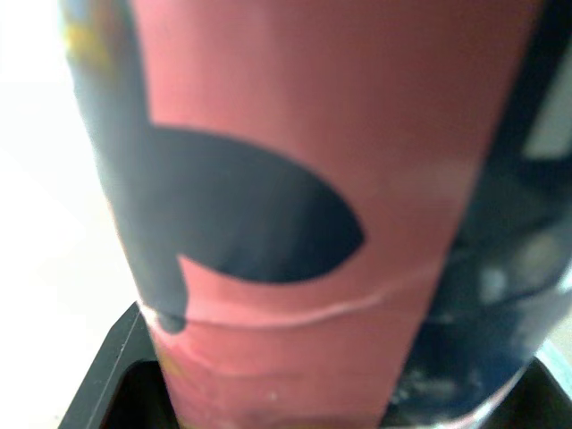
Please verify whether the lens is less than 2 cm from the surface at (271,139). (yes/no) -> No
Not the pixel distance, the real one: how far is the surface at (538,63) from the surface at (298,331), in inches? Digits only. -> 1.7
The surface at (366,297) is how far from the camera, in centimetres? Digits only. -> 4.8
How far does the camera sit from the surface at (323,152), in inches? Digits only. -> 1.6
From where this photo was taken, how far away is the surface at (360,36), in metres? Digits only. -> 0.036
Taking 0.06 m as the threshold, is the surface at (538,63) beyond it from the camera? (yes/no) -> No
